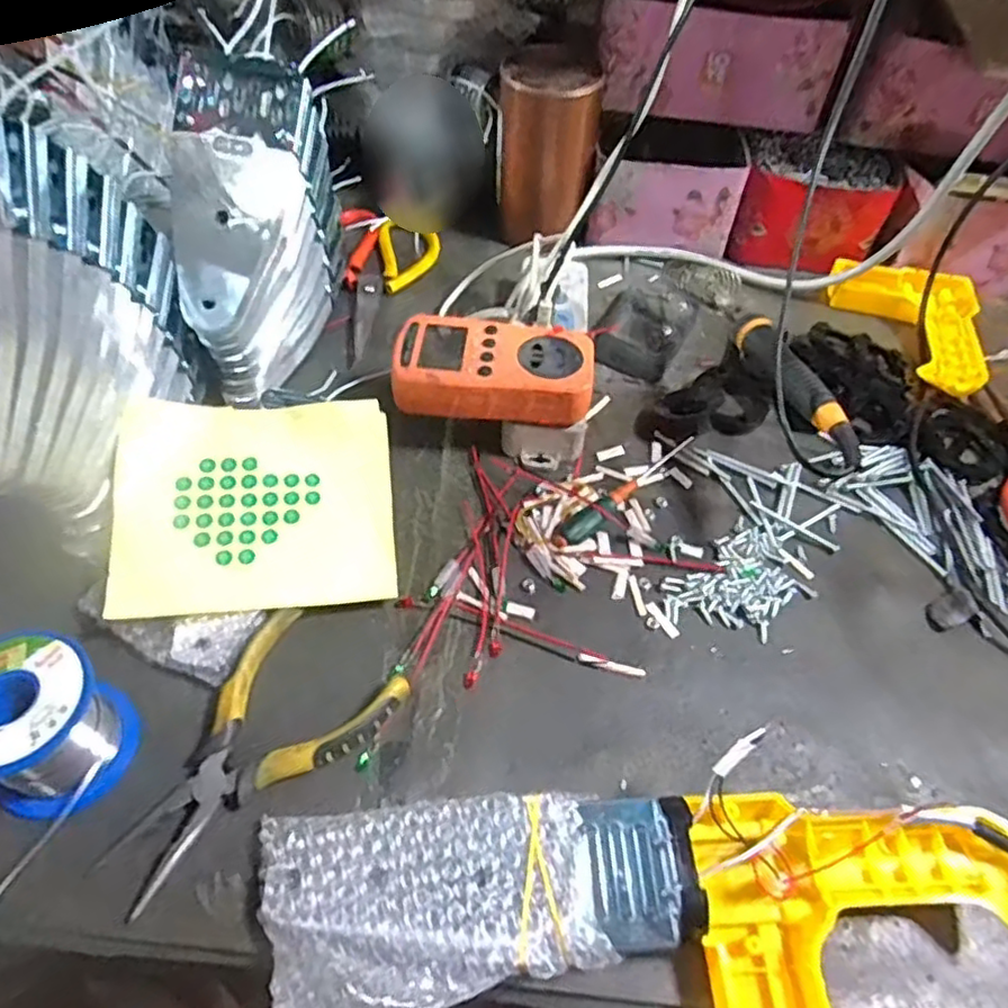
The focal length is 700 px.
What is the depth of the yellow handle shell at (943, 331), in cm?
59.1
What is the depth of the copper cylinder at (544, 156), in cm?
60.3
